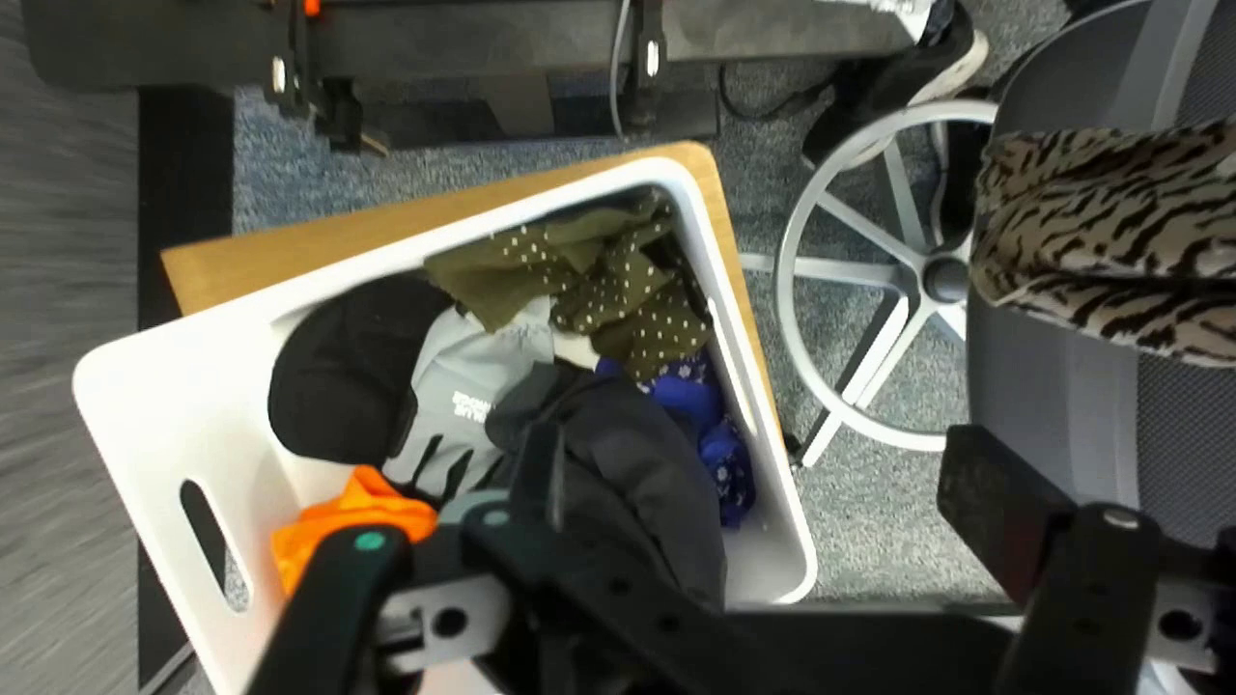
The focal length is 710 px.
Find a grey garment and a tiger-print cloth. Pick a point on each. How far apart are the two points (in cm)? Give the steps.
Grey garment: at (641, 508), depth ≈ 46.3 cm
Tiger-print cloth: at (1105, 230), depth ≈ 26.6 cm
Difference in the image plane ≈ 22.4 cm
Depth difference = 46.3 − 26.6 = 19.7 cm
Distance = √(difference in the image plane² + depth difference²) = √(22.4² + 19.7²) = 29.8 cm
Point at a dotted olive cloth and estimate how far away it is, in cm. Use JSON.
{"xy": [594, 257], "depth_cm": 48.7}
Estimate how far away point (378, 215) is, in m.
0.570
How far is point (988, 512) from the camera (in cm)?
14.1
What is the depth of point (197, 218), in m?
1.112
